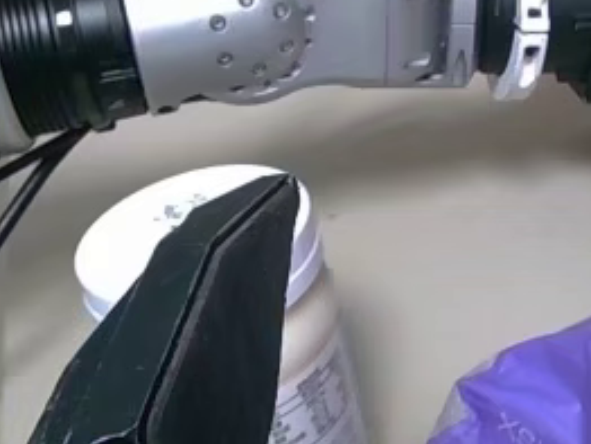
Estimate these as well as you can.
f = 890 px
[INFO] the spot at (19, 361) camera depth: 27.6 centimetres
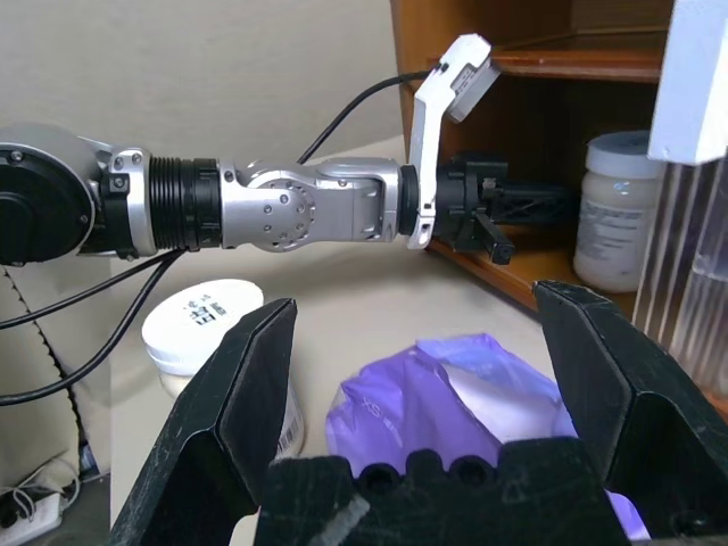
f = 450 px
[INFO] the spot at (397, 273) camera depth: 36.0 centimetres
